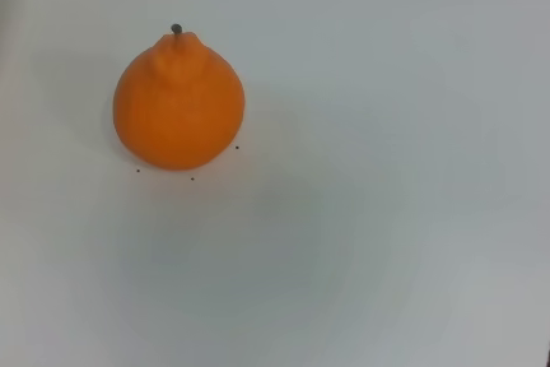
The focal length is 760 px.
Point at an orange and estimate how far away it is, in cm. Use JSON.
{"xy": [180, 102], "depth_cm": 45.0}
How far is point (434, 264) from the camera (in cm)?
43.2
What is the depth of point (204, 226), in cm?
46.1
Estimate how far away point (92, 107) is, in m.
0.535
